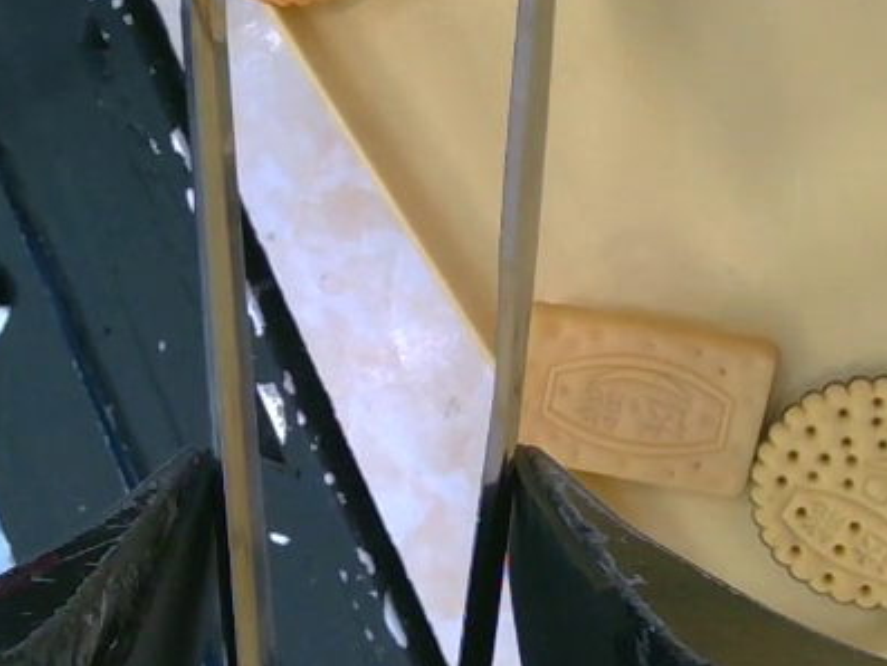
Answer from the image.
the rectangular biscuit near (649, 385) aperture needed	3.5 cm.
the rectangular biscuit near (649, 385) maximum length	5.1 cm.
the brown biscuit near (879, 479) range from camera	19.9 cm.
the rectangular biscuit near (649, 385) depth estimate	20.9 cm.
